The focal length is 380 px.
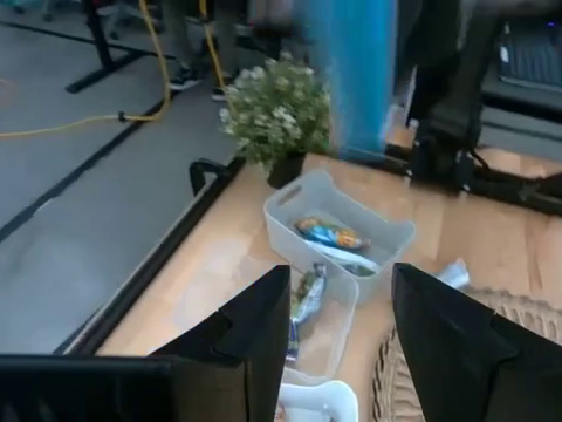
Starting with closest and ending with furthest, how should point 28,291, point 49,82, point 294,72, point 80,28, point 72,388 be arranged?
point 72,388 → point 294,72 → point 28,291 → point 49,82 → point 80,28

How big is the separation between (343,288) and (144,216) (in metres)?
1.549

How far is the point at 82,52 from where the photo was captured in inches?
127.03

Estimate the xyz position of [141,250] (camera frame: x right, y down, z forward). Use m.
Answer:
(-0.621, 0.175, 1.703)

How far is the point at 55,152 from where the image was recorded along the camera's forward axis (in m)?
2.208

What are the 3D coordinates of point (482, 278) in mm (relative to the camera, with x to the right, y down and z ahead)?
(314, 105, 574)

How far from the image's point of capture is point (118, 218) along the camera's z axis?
184.9cm

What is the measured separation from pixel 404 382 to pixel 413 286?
43.4cm

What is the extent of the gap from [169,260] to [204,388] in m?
0.571

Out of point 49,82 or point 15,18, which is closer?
point 49,82

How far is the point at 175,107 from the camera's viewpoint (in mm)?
2627

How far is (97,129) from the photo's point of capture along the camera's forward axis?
2.406 meters

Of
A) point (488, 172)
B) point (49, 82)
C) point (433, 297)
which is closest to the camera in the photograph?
point (433, 297)

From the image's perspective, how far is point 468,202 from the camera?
699 millimetres

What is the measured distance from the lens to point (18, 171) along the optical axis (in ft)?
6.836

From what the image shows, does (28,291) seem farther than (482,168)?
Yes

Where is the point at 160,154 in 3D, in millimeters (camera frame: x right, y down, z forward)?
(-697, -330, 2233)

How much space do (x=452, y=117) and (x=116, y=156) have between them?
6.593ft

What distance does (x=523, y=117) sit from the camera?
90.2 centimetres

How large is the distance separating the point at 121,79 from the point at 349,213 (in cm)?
281.9

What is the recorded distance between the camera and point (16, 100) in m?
2.625

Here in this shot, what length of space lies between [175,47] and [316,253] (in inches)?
115.50

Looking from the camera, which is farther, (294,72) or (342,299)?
(294,72)
